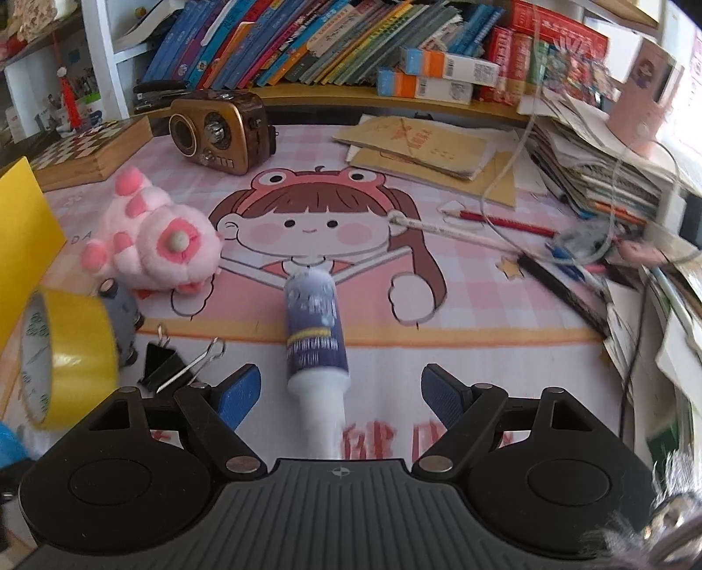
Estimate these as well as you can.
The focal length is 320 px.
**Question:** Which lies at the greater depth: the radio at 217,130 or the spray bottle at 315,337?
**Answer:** radio

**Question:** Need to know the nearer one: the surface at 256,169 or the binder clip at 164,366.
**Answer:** binder clip at 164,366

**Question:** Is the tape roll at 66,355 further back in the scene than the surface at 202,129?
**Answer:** No

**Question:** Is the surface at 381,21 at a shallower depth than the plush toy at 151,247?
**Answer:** No

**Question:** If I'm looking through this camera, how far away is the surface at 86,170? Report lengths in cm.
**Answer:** 34.7

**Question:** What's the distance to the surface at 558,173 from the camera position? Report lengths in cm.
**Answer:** 33.2

